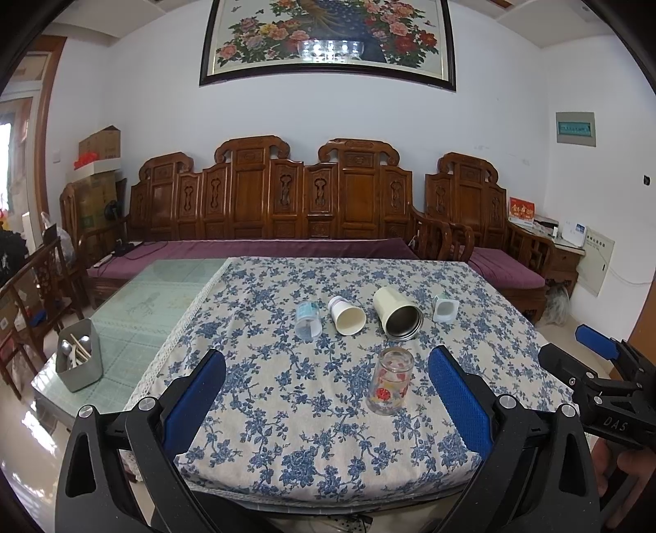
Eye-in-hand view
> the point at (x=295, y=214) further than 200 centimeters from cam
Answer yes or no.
no
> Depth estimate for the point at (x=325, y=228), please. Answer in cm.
157.3 centimeters
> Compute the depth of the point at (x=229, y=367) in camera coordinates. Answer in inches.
17.5 inches
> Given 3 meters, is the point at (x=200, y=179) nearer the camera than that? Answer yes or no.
yes
